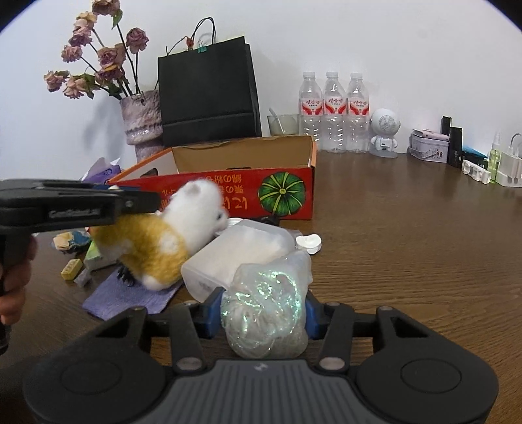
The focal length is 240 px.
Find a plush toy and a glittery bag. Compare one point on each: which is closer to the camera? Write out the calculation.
Plush toy: at (153, 245), depth ≈ 18.6 cm
Glittery bag: at (263, 312), depth ≈ 10.6 cm
Compare the depths: 10.6 < 18.6
Closer to the camera: glittery bag
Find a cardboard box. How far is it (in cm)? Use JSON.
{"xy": [263, 177], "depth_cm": 27.9}
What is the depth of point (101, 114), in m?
0.664
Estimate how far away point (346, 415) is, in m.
0.038
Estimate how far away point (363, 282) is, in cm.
20.1
